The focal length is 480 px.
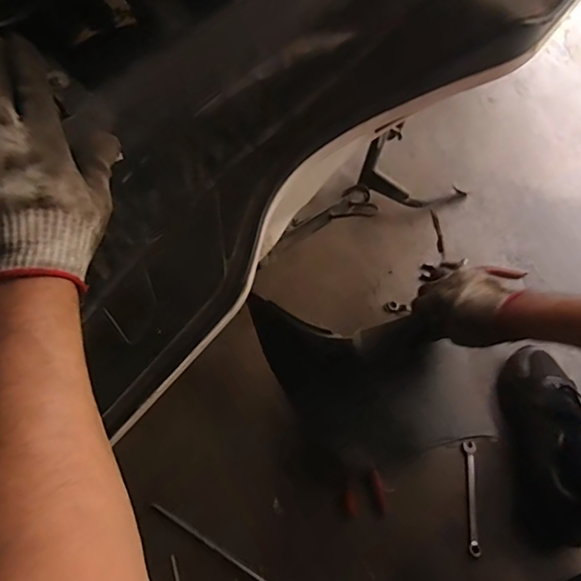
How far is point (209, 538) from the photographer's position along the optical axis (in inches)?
26.83

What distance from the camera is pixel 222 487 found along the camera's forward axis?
728 millimetres

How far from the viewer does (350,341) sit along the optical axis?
23.77 inches

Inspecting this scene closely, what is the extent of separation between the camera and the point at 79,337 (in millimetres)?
308

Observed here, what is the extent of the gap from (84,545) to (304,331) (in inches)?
16.34

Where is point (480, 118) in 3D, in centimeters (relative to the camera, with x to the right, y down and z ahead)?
(42.9, -38.8, 108.7)

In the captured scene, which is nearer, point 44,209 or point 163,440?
point 44,209

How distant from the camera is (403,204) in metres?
0.914

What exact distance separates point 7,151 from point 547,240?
0.939 m

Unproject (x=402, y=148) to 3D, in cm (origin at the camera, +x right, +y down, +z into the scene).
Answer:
(24.3, -30.9, 104.4)

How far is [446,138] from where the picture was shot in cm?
105.8

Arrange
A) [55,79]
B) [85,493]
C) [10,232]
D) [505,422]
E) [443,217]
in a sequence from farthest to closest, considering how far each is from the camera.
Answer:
1. [443,217]
2. [505,422]
3. [55,79]
4. [10,232]
5. [85,493]

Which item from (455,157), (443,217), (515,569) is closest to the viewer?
(515,569)

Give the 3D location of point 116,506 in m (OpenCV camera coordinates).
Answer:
(-0.095, 0.119, 0.263)

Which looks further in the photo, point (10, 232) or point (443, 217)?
point (443, 217)

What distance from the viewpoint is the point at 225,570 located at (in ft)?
2.170

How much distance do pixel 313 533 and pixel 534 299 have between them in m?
0.443

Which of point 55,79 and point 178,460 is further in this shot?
point 178,460

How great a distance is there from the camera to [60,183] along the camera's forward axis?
1.054ft

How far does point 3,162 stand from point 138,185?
143 mm

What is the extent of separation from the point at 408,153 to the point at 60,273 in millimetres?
879

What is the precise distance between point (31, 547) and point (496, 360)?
0.756 metres

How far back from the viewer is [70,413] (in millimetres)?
271
